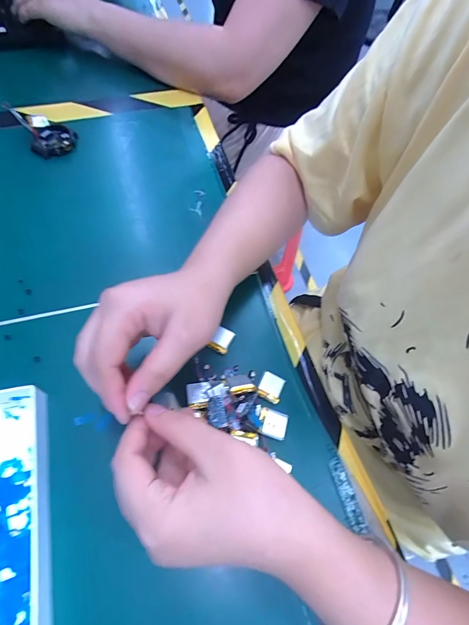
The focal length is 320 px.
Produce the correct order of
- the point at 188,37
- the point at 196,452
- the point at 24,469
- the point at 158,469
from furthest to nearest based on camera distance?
the point at 188,37, the point at 24,469, the point at 158,469, the point at 196,452

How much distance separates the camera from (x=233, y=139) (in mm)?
671

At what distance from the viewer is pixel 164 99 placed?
48.2cm

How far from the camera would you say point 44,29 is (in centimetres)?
50.0

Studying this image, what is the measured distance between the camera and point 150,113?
457 millimetres

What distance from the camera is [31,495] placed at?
216mm

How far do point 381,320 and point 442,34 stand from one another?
0.572ft

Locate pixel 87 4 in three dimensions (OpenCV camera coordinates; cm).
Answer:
(-21.3, -43.5, 48.1)

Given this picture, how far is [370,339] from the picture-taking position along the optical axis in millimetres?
271

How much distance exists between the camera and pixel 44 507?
21.6cm

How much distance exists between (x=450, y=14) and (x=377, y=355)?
0.211m

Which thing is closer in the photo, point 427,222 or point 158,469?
point 158,469

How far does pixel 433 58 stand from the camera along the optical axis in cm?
21.3

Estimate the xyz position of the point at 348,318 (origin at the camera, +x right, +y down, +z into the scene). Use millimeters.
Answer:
(100, 8, 294)

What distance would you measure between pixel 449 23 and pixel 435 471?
0.909 feet

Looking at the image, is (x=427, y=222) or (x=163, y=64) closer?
(x=427, y=222)

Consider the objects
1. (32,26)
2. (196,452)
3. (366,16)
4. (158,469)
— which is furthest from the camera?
(366,16)

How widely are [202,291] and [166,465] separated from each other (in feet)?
0.390

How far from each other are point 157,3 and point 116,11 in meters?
0.184

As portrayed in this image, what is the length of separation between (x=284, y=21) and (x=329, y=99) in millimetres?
219

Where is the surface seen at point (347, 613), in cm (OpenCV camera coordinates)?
(5.6, 15.1, 15.2)

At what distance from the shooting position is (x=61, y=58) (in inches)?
20.66

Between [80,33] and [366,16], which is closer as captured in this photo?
[80,33]
